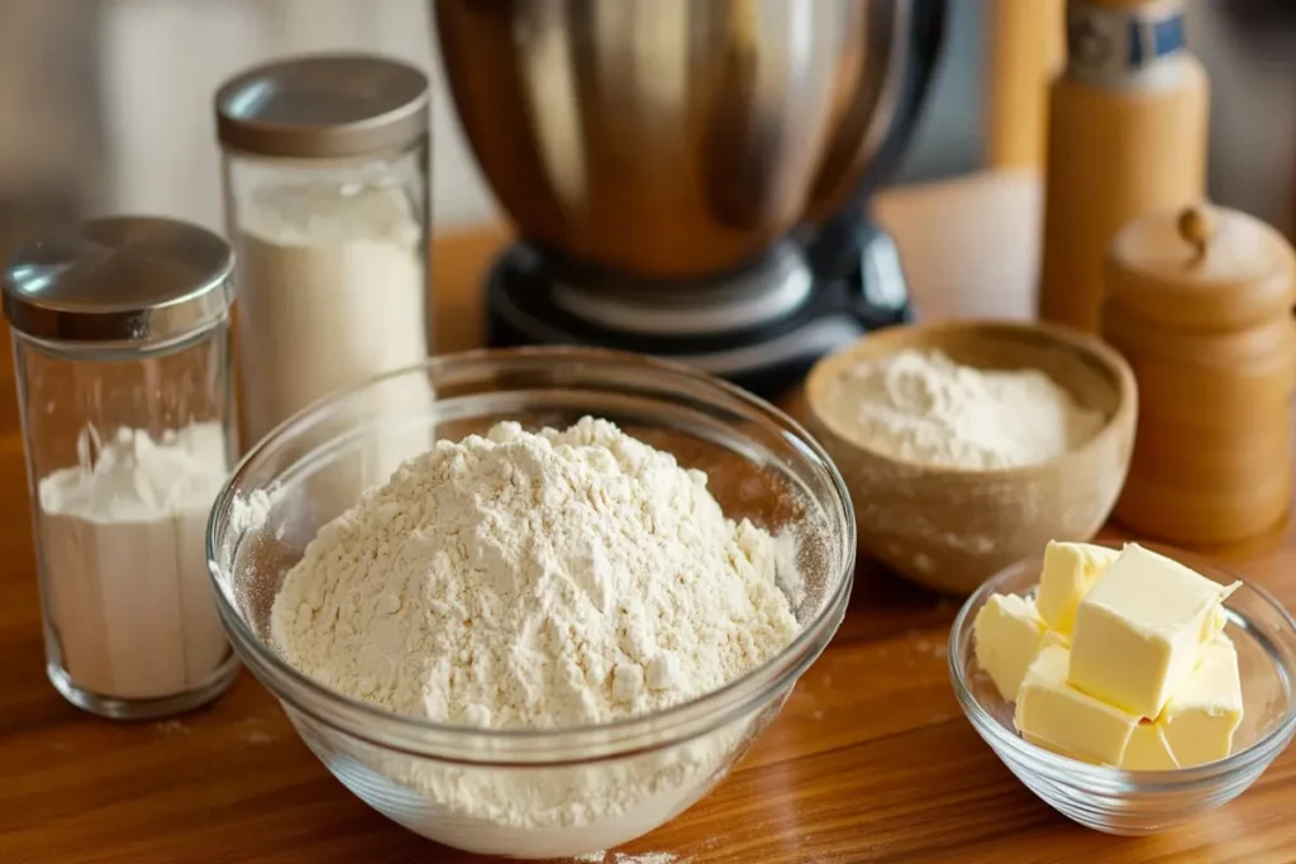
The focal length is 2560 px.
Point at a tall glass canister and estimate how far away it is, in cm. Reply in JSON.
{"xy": [328, 238], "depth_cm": 102.7}
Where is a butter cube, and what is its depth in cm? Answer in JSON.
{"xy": [1143, 631], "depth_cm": 87.1}
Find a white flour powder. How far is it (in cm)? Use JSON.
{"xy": [541, 621], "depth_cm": 86.4}
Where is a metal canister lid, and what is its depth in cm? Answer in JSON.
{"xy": [323, 106], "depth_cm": 102.4}
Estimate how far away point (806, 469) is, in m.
0.973
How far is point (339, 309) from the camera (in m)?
1.031
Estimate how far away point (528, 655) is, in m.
0.859
